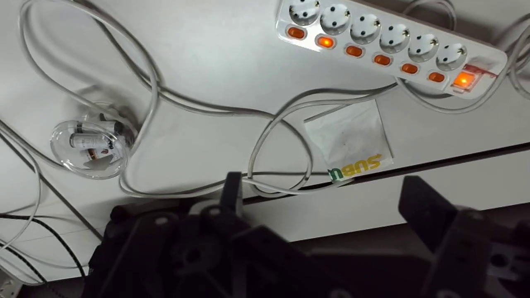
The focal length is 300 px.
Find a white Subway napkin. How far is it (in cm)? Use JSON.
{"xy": [348, 138], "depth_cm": 55.0}
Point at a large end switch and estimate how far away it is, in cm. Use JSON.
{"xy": [464, 80], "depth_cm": 43.5}
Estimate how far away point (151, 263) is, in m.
0.087
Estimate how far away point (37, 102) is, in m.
0.520
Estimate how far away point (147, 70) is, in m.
0.473
